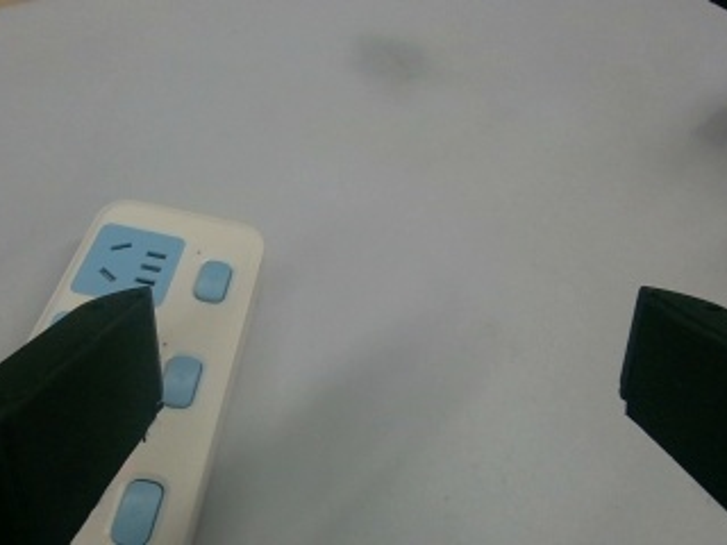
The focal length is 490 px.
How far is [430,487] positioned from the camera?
0.196 metres

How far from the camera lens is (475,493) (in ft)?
0.652

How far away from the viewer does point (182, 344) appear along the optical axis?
6.95 inches

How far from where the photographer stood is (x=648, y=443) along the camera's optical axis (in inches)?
8.94

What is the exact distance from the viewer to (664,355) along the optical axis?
8.0cm

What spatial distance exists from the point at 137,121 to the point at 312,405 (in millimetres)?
186

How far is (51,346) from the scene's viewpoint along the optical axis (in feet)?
0.215

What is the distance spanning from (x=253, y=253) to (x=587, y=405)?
0.549 ft

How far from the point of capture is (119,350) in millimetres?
73

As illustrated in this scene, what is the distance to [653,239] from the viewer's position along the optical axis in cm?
30.2

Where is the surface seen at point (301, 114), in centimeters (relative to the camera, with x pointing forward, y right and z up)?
(29.8, -3.8, 9.6)

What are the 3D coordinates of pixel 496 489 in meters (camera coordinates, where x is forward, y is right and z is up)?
(0.201, 0.054, -0.088)

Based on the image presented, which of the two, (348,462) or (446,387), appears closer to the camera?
(348,462)

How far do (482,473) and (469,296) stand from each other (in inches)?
3.34

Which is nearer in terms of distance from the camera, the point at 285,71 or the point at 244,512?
the point at 244,512

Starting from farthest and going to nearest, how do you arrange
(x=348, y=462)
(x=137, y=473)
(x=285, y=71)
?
(x=285, y=71)
(x=348, y=462)
(x=137, y=473)

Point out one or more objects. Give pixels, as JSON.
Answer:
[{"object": "white power strip", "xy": [166, 341]}]

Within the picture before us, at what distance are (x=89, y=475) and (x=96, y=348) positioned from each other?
0.018 m
